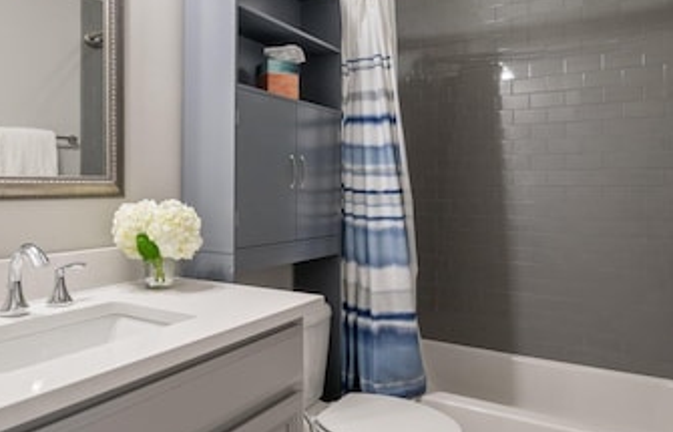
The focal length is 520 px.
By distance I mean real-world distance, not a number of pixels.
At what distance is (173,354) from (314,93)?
1.42 metres

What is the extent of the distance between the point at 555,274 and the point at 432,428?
1.20 metres

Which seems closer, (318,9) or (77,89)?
(77,89)

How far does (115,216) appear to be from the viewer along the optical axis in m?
1.35

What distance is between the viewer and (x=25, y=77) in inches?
46.8

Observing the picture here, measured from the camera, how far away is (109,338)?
1194 mm

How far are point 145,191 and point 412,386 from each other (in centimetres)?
122

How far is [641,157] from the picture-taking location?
2315 mm

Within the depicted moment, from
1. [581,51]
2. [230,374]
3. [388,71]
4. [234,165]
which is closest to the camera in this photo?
[230,374]

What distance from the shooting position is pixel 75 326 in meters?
1.15

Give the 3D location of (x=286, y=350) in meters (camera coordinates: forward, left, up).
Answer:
(1.17, 0.12, -0.30)

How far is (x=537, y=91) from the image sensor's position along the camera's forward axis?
2.51 m

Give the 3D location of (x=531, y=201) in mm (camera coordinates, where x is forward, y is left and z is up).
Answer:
(2547, -917, 73)

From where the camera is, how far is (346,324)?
208 cm

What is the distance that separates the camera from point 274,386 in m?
1.14

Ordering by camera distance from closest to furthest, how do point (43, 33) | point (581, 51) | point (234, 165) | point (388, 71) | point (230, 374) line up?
point (230, 374), point (43, 33), point (234, 165), point (388, 71), point (581, 51)

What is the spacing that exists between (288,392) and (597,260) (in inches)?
69.9

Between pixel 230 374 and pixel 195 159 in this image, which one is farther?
pixel 195 159

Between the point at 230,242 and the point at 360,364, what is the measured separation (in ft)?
2.71

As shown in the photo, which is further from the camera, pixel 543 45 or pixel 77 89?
pixel 543 45

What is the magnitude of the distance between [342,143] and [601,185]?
1216mm

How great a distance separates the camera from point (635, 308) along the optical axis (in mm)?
2348

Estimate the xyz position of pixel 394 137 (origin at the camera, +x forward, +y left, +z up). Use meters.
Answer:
(2.03, -0.22, 0.31)
